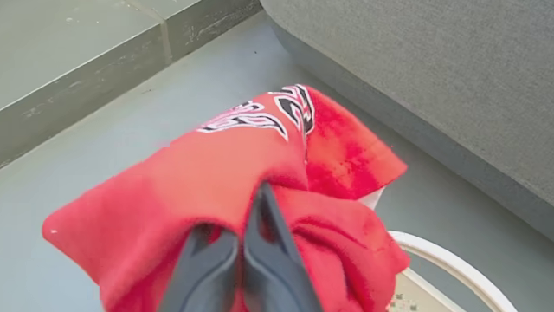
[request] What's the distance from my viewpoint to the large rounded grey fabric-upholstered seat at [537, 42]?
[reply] approximately 12 in
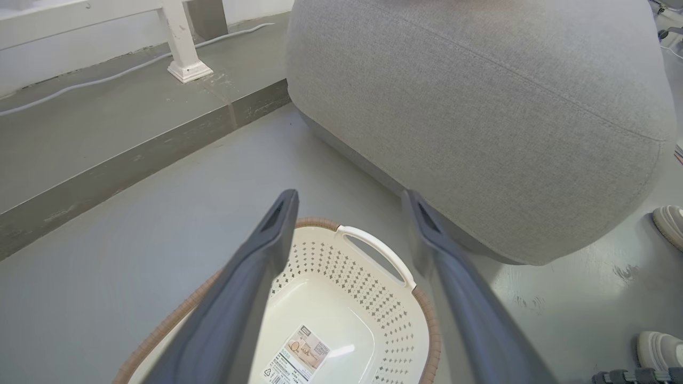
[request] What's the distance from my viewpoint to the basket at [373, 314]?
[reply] approximately 15 in
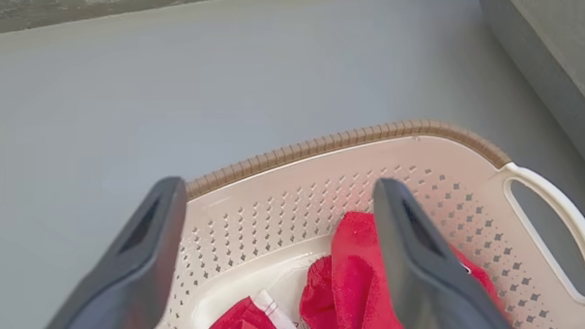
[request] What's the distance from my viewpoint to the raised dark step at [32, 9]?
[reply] approximately 20 in
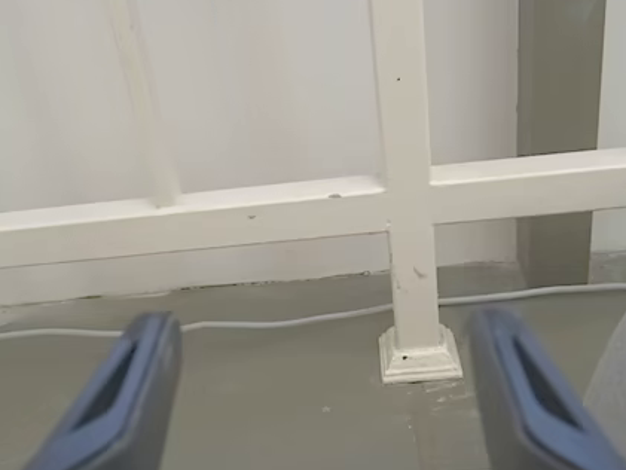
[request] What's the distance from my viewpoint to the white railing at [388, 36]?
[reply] approximately 21 in
